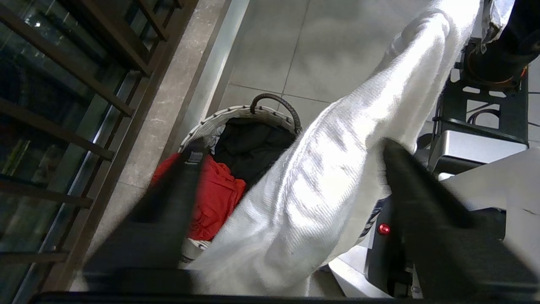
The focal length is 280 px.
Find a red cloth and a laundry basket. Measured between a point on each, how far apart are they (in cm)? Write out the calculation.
Red cloth: at (220, 191), depth ≈ 64.9 cm
Laundry basket: at (263, 113), depth ≈ 70.7 cm
Offset in the image plane ≈ 21.7 cm
Depth offset = 70.7 - 64.9 = 5.8 cm
Total distance = √(offset in the image plane² + depth offset²) = √(21.7² + 5.8²) = 22.5 cm
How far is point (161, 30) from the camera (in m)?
0.79
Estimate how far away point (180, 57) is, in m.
0.87
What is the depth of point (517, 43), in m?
0.45
